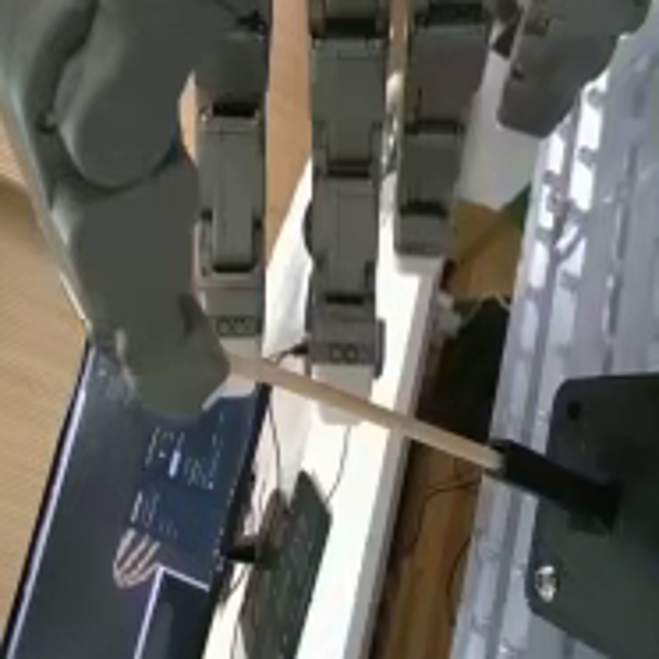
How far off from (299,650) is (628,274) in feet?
1.819

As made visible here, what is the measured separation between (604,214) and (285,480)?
766 mm

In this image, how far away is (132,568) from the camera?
32.69 inches

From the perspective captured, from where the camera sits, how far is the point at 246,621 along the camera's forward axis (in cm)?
88.3

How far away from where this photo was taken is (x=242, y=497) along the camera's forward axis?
0.855 metres

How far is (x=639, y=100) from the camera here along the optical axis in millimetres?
239

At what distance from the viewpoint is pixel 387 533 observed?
55.6cm

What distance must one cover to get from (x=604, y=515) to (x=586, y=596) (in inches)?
0.87

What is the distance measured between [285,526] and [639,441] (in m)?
0.678

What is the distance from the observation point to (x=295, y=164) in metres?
2.624

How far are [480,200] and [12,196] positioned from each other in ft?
8.203

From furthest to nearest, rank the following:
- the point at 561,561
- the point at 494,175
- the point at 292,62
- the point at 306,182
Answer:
the point at 292,62 → the point at 306,182 → the point at 494,175 → the point at 561,561

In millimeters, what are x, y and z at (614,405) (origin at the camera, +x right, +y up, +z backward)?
(105, -21, -180)

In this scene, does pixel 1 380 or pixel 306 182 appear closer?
pixel 306 182

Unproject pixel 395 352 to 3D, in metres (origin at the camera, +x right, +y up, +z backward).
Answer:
(0.078, -0.021, -0.588)

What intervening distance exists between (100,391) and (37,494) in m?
1.876

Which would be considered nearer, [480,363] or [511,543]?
[511,543]

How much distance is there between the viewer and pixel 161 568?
0.834 metres

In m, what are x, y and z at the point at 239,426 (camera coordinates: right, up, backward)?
(-0.160, -0.129, -0.855)

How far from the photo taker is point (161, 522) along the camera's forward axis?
2.748ft

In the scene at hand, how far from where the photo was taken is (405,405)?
55.7cm

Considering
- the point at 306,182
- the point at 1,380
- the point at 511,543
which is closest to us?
the point at 511,543

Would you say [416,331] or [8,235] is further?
[8,235]
